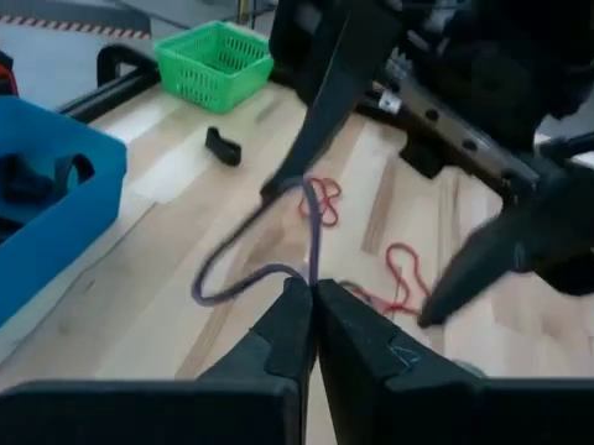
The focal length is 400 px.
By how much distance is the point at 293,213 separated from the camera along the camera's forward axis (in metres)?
0.397

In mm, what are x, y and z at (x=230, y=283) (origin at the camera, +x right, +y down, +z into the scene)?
(-53, 49, 316)

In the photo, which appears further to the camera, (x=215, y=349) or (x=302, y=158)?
(x=215, y=349)

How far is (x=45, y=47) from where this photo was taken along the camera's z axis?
2.279 meters

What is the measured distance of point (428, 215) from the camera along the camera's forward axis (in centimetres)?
44.9

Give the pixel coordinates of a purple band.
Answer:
[250, 265]

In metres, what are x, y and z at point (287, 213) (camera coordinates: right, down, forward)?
(-0.010, -0.009, 0.395)

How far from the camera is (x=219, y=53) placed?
23.35 inches

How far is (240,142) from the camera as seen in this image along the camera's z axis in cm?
46.5

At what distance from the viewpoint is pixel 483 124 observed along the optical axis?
165mm

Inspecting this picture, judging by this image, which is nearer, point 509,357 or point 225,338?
point 225,338

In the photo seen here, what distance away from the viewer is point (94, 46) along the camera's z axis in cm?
243.9

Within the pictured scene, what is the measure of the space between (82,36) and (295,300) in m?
3.027

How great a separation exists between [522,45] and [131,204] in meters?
0.309

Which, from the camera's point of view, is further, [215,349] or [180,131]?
[180,131]

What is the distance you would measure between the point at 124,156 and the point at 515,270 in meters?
0.267

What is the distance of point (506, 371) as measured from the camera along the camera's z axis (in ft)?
1.052

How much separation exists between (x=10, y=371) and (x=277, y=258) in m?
0.203
